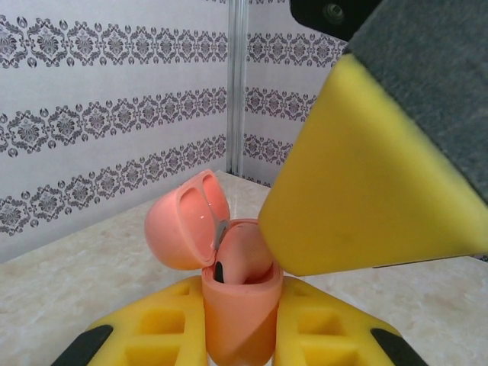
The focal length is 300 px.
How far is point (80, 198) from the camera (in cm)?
59.1
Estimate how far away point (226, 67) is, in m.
0.81
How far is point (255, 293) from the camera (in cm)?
6.8
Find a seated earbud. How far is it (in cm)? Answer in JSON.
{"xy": [245, 258], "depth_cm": 7.7}
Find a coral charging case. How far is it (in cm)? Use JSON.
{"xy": [185, 223], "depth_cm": 7.0}
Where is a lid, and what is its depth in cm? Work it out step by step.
Location: (191, 242)
Opposite edges: (170, 192), (214, 262)
Apparent span = √((214 - 170)² + (262 - 192)²) = 83 px
Actual span ≈ 2.1 cm
Depth = focal length × actual span / apparent span = 300 × 2.1 / 83 = 7.6 cm
